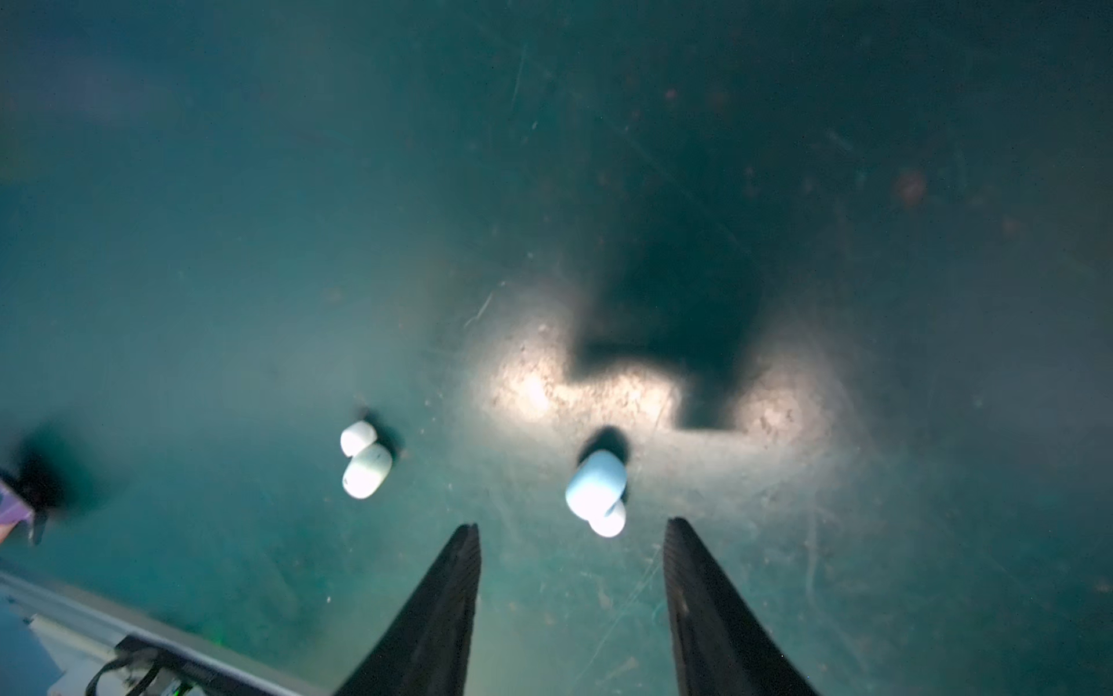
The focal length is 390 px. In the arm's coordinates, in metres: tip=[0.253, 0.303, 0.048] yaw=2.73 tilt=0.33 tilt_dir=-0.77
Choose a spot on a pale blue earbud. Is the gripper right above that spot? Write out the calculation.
Pale blue earbud: pixel (596, 495)
Going straight down, the gripper lands at: (599, 478)
Error right in the image ≈ 0.000 m
Error up in the image ≈ -0.003 m
Image right, in the arm's axes = (cos(yaw), sin(yaw)) = (cos(2.73), sin(2.73)) = (-0.916, 0.400)
Image up, in the arm's axes = (-sin(yaw), cos(yaw)) = (-0.400, -0.916)
Move = error right × image right + error up × image up = 0.000 × (-0.916, 0.400) + (-0.003) × (-0.400, -0.916) = (0.001, 0.003) m
Target = tip + move = (0.253, 0.303) + (0.001, 0.003) = (0.254, 0.306) m
Distance to move = √(0.001² + 0.003²) = 0.003 m
Lined up (within 0.02 m)? 0.003 < 0.02, so yes
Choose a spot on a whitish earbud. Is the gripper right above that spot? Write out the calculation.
Whitish earbud: pixel (364, 463)
Going straight down, the gripper lands at: (599, 478)
Error right in the image ≈ -0.089 m
Error up in the image ≈ -0.016 m, after correcting for the viewing angle (in raw pixels, the point is above the landing spot)
Image right, in the arm's axes = (cos(yaw), sin(yaw)) = (cos(2.73), sin(2.73)) = (-0.916, 0.400)
Image up, in the arm's axes = (-sin(yaw), cos(yaw)) = (-0.400, -0.916)
Move = error right × image right + error up × image up = -0.089 × (-0.916, 0.400) + (-0.016) × (-0.400, -0.916) = (0.088, -0.021) m
Target = tip + move = (0.253, 0.303) + (0.088, -0.021) = (0.341, 0.282) m
Distance to move = √(0.088² + (-0.021)²) = 0.090 m
Lined up (within 0.02 m)? 0.090 ≥ 0.02, so no
